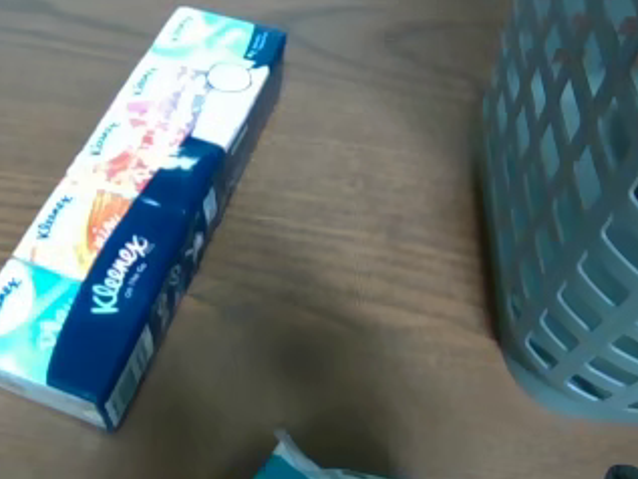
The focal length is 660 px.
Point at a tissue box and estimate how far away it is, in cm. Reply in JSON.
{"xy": [71, 318], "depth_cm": 29.9}
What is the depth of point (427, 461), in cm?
32.3
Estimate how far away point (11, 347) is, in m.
0.292
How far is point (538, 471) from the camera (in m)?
0.321
